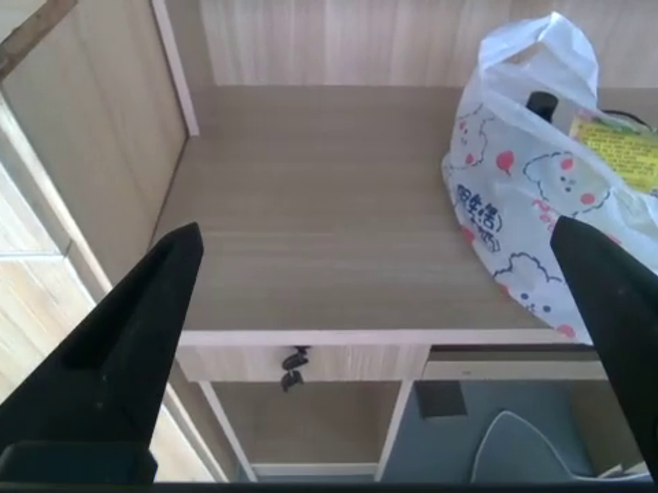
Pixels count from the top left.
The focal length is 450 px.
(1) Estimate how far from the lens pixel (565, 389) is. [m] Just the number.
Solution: 1.086
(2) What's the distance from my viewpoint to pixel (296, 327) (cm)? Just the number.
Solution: 43.4
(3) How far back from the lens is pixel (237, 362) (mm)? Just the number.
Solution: 498
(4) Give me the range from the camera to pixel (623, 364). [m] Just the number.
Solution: 0.097
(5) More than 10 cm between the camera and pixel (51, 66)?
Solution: Yep.
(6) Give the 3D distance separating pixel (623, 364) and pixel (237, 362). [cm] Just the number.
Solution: 44.6
